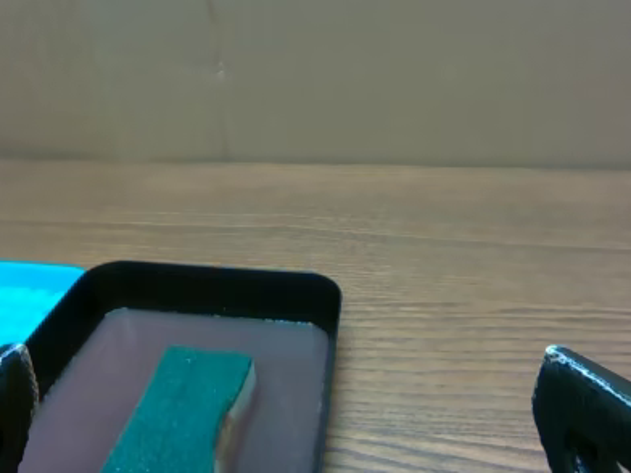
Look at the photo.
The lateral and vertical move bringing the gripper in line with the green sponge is 5.2 cm left and 15.1 cm down.
